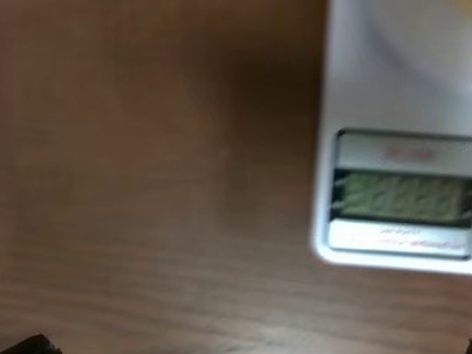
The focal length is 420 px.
> Tell me the actual length of the display located at <397, 197>. Give it in cm.
5.3
> Give your best guess for how wide the display located at <397, 197> is. Give it in cm.
2.0
